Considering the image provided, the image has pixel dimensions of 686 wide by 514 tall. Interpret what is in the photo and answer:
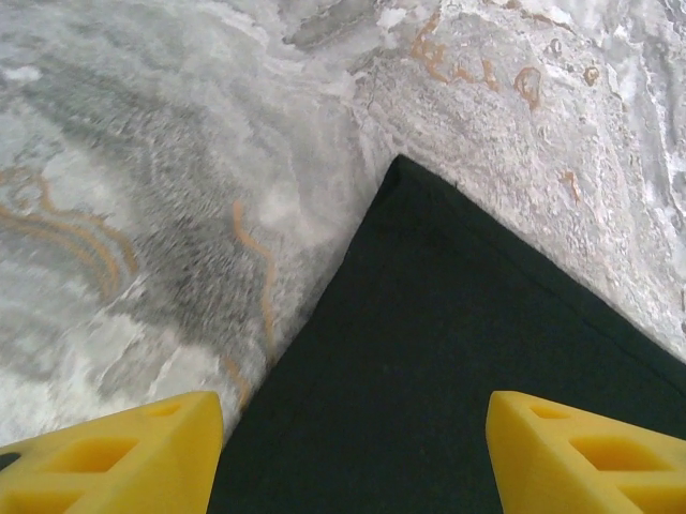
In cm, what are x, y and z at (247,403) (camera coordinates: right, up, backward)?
(-3.0, -4.4, -12.6)

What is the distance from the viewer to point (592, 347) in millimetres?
171

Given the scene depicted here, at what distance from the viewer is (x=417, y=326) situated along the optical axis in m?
0.14

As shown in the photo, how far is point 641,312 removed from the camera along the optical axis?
0.606 feet

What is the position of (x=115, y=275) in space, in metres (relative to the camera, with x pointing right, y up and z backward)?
(-0.064, -0.005, -0.114)

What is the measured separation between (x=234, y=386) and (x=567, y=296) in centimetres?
13.1

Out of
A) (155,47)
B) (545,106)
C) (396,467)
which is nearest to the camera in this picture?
(155,47)

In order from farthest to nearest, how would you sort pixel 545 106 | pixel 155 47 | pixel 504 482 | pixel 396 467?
1. pixel 545 106
2. pixel 396 467
3. pixel 155 47
4. pixel 504 482

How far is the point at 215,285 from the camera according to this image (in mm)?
123

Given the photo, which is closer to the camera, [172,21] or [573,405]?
[172,21]

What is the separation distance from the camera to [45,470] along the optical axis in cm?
6.1

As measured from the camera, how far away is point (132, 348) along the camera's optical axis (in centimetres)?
11.5

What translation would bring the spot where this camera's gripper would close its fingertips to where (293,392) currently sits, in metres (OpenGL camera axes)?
(-0.018, -0.007, -0.037)

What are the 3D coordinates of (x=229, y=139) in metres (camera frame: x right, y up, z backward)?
(-0.035, 0.035, -0.124)

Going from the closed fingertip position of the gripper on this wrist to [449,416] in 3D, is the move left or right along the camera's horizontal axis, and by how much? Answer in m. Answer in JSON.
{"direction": "right", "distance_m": 0.035}

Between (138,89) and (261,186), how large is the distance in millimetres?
42

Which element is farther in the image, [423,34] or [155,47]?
[423,34]

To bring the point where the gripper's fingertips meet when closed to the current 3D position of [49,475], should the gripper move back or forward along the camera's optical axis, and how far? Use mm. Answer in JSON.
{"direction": "back", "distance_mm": 34}

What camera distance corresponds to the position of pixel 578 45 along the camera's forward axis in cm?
17.1

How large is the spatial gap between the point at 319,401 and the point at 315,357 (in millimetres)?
14

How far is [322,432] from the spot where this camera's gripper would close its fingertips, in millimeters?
46

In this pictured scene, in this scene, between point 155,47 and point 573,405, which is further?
point 573,405

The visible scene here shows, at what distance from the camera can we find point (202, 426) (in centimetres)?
8.3

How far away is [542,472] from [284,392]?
0.261 feet

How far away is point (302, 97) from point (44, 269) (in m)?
0.09

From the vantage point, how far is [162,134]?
0.386ft
